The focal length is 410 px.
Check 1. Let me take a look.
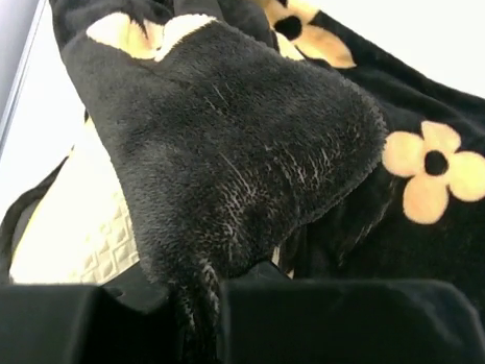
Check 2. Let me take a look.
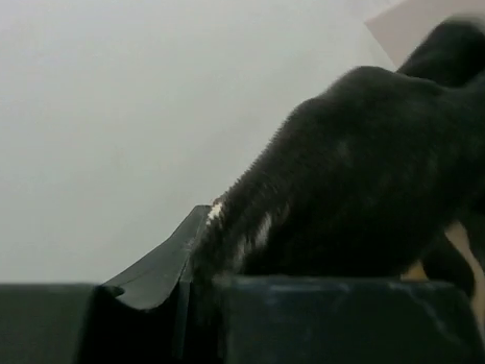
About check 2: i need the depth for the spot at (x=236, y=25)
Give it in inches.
29

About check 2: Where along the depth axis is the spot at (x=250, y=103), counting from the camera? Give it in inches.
30

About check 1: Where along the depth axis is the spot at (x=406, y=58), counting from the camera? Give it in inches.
19

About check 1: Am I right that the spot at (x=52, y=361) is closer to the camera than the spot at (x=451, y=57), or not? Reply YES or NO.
YES.

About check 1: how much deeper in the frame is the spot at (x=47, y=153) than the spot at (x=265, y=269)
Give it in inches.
19

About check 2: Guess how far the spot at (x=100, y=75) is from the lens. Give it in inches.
26

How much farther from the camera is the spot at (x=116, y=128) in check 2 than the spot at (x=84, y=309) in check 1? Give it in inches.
24

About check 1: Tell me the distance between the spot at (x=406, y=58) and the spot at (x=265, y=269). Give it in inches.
18

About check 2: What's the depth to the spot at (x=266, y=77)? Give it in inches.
30

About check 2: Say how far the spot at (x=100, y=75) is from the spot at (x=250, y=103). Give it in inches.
11

